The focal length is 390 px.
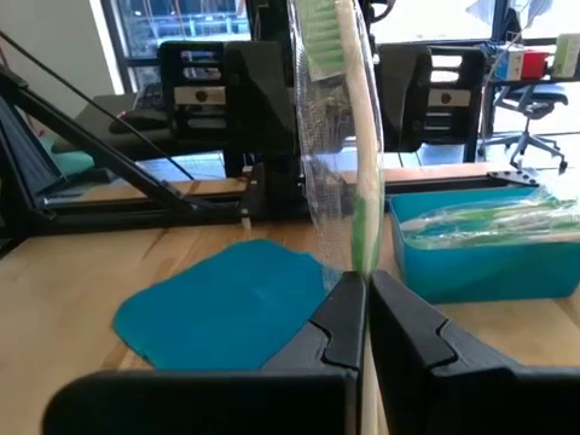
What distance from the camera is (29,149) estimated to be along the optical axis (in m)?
2.869

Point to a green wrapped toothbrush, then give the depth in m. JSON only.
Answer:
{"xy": [349, 145], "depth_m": 0.102}

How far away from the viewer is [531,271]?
0.340 m

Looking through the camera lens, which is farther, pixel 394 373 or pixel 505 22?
pixel 505 22

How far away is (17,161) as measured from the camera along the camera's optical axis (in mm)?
543

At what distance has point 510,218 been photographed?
35.9 centimetres

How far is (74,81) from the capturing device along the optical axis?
3153 mm

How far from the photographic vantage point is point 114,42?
128.02 inches

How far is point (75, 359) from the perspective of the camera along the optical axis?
1.164 ft

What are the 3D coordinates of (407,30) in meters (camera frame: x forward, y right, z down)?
(3.153, 0.981, -1.551)

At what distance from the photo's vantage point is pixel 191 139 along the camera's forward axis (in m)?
0.235

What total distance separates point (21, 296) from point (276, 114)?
1.348 feet

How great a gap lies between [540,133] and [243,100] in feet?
12.857

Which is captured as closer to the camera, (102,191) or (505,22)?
(102,191)

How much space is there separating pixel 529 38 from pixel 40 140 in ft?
12.532

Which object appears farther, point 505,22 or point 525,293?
point 505,22

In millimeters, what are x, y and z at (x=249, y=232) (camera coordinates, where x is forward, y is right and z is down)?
(534, -52, 20)

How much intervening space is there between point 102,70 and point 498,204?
3.373 meters
